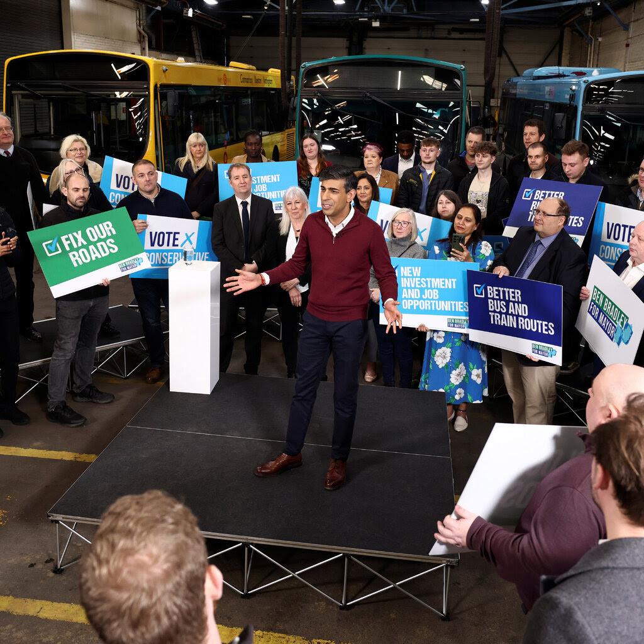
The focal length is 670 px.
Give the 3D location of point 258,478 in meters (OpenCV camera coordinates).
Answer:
(-0.41, 1.02, 4.32)

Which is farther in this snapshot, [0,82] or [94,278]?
[0,82]

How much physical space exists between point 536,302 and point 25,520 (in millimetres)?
3817

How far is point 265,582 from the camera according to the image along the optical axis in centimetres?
390

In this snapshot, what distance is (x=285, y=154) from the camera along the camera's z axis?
16.5 m

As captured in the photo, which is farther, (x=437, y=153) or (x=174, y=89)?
(x=174, y=89)

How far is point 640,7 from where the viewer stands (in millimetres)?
17094

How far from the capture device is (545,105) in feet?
35.5

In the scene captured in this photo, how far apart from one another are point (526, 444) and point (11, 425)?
4598mm

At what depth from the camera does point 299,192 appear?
591 centimetres

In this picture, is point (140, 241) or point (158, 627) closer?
point (158, 627)

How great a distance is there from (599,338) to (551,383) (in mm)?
513

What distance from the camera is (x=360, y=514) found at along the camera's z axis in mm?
3961

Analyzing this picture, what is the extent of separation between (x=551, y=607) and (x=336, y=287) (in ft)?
9.02

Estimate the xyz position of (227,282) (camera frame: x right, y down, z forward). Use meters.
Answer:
(-0.70, -0.29, 4.94)

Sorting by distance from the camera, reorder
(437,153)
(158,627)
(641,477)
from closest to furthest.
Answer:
1. (158,627)
2. (641,477)
3. (437,153)

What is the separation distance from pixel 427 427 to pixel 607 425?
3411mm

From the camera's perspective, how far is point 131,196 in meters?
6.32

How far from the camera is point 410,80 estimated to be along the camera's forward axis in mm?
9727

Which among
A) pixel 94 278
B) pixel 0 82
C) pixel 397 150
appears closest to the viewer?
pixel 94 278

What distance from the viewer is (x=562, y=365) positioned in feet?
19.5

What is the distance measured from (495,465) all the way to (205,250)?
15.8ft

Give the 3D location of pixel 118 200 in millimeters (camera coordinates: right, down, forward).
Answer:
(-2357, -1402, 7715)
